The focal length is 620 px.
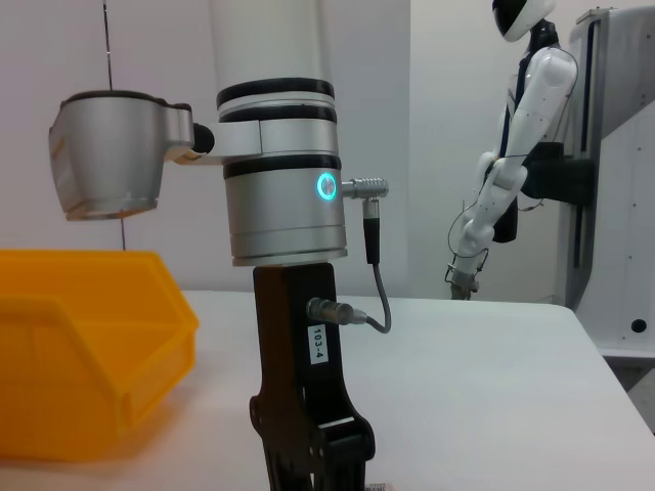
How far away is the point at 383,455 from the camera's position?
0.43 metres

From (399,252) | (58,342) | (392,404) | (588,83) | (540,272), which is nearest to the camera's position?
(58,342)

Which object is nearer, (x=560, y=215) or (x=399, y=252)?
(x=399, y=252)

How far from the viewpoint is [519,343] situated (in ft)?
2.06

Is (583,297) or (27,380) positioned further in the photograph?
(583,297)

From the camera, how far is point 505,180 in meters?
1.81

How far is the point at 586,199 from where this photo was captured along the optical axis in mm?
1866

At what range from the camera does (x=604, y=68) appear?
177.5cm

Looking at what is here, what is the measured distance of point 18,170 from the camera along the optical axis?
87.9cm

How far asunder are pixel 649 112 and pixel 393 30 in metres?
1.30

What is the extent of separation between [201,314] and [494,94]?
1.87 metres

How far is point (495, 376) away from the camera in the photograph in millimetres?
551

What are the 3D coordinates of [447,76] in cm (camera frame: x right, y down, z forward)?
(47.2, -64.0, 233.0)

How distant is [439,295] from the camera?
2515 millimetres

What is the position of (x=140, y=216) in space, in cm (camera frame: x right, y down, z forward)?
(-25.1, -4.4, 87.5)

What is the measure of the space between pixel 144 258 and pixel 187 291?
356 millimetres

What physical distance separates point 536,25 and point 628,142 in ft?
1.45
